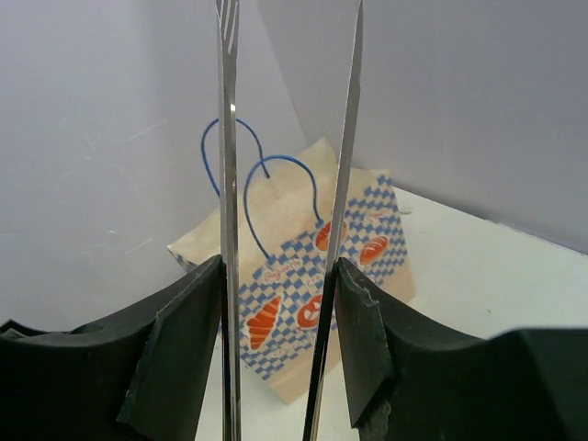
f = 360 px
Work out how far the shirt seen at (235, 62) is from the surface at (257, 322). I'd need a view that shows the shirt, and this one doesn't.
